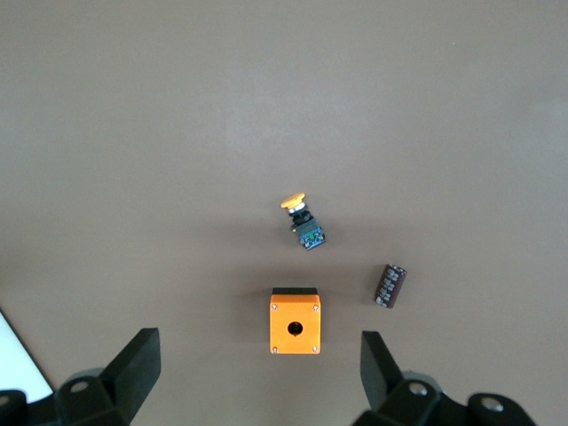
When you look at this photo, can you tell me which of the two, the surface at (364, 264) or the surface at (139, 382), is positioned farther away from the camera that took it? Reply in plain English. The farther one is the surface at (364, 264).
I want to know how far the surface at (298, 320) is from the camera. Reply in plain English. I'd estimate 0.490 m.
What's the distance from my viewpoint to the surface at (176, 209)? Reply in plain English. It's 0.532 m away.
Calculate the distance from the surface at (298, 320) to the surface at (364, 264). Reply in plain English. I'd say 0.137 m.
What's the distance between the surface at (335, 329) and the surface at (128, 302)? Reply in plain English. About 0.339 m apart.
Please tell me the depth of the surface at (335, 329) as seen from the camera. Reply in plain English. It's about 0.557 m away.
